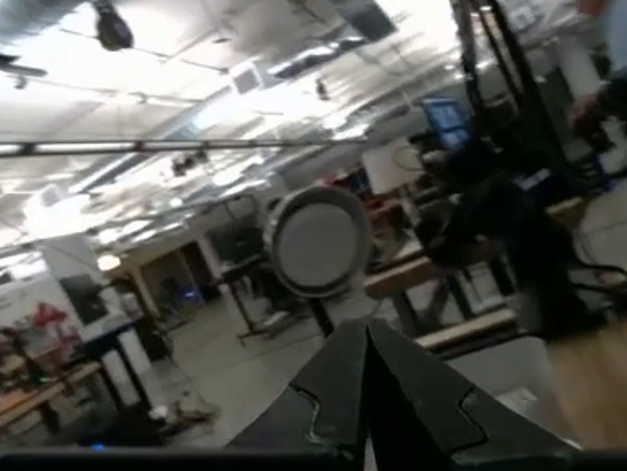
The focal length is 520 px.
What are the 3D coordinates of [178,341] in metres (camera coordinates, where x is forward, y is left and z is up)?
(4.714, 1.221, -0.956)

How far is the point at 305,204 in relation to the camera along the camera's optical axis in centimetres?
56.9

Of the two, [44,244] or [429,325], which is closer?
[429,325]

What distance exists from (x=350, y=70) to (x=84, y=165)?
261.0 centimetres

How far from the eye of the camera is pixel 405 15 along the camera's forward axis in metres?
4.636

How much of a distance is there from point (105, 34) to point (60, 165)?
155.5 cm

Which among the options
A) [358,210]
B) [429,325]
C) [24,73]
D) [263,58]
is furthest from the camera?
[263,58]

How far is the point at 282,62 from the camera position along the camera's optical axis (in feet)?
15.439

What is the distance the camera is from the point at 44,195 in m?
4.716

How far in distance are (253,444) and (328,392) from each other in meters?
0.015

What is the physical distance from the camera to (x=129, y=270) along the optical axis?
4.830 m

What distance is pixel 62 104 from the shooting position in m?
4.142

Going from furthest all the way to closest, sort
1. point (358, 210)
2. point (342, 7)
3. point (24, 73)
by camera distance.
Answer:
1. point (342, 7)
2. point (24, 73)
3. point (358, 210)

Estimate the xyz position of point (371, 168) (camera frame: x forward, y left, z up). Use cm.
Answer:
(244.9, -27.2, 31.1)

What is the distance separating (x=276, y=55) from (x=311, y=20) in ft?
1.454

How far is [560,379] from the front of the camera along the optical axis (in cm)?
58.6

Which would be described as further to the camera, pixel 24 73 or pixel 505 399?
pixel 24 73

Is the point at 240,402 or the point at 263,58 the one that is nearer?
the point at 240,402

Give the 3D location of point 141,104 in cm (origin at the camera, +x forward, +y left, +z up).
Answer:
(460.8, 149.6, 113.8)

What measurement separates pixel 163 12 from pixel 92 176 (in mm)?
1788

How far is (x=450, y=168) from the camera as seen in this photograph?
679mm

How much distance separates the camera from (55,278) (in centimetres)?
412.9

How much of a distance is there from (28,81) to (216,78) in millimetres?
1751
